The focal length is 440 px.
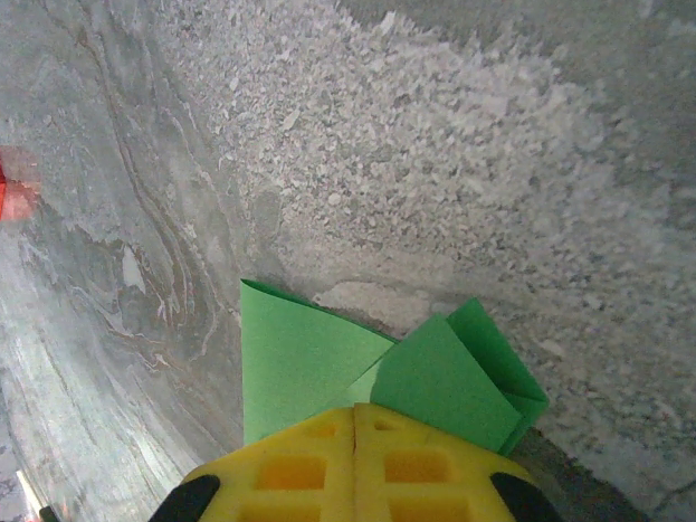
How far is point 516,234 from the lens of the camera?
64mm

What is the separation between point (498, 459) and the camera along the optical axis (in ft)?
0.219

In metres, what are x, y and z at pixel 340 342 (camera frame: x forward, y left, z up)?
(0.094, 0.002, -0.018)

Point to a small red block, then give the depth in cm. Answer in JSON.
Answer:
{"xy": [0, 195], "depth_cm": 32.5}

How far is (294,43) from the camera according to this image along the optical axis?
8.9cm

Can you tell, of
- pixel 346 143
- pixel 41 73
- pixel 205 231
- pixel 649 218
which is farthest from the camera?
pixel 41 73

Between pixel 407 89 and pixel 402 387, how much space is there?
0.053m

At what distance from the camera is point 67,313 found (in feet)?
0.860

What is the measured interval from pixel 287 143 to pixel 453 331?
0.054 meters

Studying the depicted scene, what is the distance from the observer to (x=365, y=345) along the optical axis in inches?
3.50

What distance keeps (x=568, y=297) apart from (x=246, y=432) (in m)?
0.103

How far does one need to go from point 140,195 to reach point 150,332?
0.055 m

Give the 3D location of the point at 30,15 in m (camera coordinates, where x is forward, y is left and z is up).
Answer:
(0.204, 0.148, 0.115)

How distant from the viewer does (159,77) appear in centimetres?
13.0

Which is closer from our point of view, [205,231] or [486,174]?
[486,174]

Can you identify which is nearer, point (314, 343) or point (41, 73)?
point (314, 343)

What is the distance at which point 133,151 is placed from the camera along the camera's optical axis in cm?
15.3

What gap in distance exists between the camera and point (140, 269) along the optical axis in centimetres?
16.8
